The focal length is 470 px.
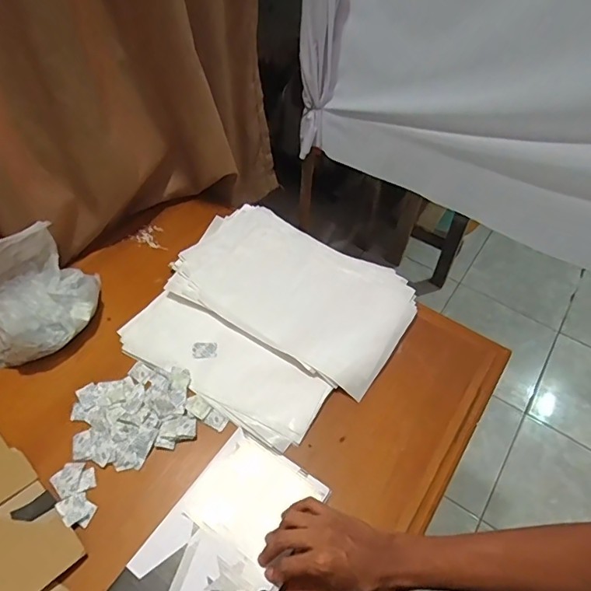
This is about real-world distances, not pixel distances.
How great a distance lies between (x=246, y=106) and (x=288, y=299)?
1.526ft

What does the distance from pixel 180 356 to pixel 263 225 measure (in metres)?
0.33

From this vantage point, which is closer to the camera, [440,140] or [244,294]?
[244,294]

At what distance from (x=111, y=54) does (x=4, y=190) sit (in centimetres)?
28.1

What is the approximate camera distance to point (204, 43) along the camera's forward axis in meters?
0.88

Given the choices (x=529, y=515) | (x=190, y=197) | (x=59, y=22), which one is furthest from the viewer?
(x=529, y=515)

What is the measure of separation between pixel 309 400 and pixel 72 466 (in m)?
0.36

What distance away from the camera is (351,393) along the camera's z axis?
2.531 feet

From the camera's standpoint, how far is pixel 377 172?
1188mm

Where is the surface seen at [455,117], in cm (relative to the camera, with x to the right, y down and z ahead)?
(32.2, -36.0, 95.6)

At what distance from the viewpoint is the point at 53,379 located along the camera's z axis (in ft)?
2.60

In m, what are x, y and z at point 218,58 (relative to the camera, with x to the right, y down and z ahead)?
(-0.149, -0.457, 0.914)

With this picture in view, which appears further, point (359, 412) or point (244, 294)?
point (244, 294)

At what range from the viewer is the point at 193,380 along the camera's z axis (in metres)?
0.78

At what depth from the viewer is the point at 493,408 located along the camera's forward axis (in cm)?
160.5

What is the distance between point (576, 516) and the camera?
4.660 feet

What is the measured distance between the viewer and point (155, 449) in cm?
71.6

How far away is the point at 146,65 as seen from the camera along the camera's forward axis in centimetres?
80.0

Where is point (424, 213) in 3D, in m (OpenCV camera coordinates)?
(0.480, -0.306, 1.768)

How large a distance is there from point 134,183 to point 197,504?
0.61 m

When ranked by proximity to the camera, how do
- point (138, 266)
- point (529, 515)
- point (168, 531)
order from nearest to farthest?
point (168, 531)
point (138, 266)
point (529, 515)

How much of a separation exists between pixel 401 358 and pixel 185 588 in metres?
0.48

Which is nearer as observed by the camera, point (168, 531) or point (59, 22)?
point (168, 531)
